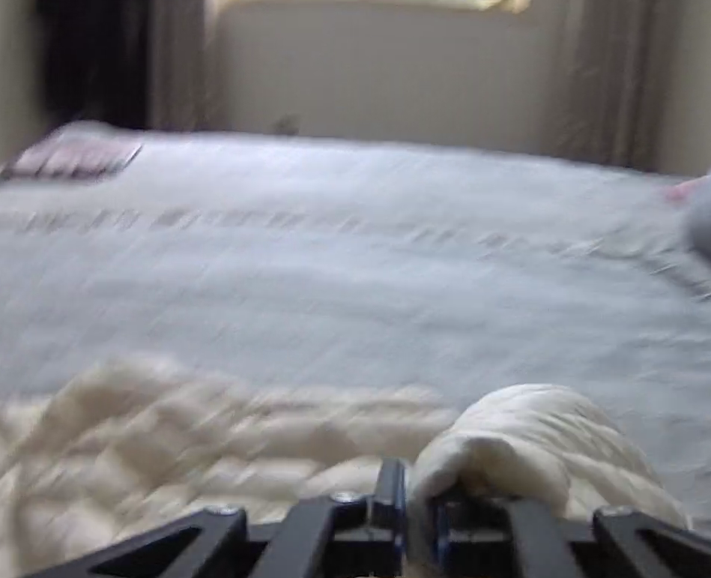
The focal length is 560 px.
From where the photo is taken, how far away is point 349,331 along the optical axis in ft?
1.764

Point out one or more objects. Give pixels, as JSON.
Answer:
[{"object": "sleeve", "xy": [527, 450]}]

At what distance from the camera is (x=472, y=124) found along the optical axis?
2268 millimetres

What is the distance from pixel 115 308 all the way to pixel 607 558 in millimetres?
576

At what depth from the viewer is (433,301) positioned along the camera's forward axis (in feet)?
1.987

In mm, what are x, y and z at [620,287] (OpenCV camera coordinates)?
(339, -8, 659)

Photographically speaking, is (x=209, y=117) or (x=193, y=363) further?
(x=209, y=117)

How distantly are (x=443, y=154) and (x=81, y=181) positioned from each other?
848 mm

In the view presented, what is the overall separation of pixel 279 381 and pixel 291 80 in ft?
6.799

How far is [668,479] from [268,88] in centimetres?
227.6

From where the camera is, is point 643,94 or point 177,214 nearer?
point 177,214

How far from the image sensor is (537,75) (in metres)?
2.154

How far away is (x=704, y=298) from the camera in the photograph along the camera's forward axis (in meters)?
0.638

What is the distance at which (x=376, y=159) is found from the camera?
1260mm

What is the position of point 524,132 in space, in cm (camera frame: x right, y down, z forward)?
(70.5, -68.5, 225.1)

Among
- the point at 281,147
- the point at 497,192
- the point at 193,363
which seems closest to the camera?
the point at 193,363

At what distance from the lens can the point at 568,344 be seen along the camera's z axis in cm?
53.1

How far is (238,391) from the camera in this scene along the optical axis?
35.9cm
